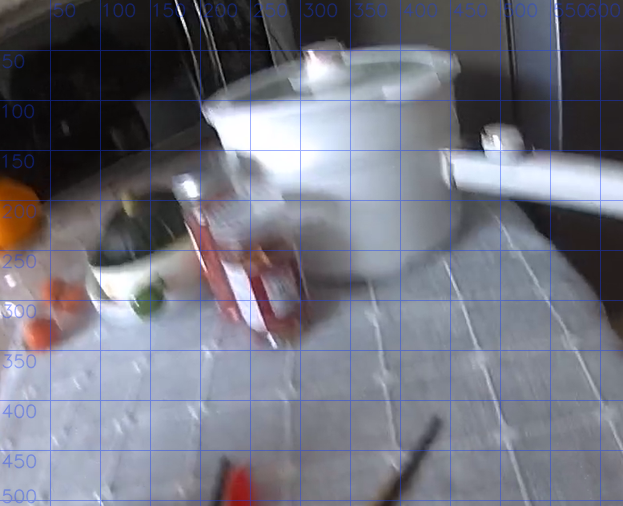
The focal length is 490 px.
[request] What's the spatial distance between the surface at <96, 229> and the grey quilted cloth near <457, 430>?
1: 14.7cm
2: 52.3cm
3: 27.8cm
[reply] 2: 52.3cm
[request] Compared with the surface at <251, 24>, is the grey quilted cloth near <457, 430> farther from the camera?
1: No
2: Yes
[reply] 1: No
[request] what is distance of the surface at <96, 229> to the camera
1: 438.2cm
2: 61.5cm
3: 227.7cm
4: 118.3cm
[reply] 2: 61.5cm
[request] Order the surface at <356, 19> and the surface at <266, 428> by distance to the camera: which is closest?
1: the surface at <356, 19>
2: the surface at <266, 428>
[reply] 2: the surface at <266, 428>
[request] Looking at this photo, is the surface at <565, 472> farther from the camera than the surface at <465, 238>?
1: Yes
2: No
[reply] 2: No
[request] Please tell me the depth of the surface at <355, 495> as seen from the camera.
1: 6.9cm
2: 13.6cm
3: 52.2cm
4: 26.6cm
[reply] 4: 26.6cm
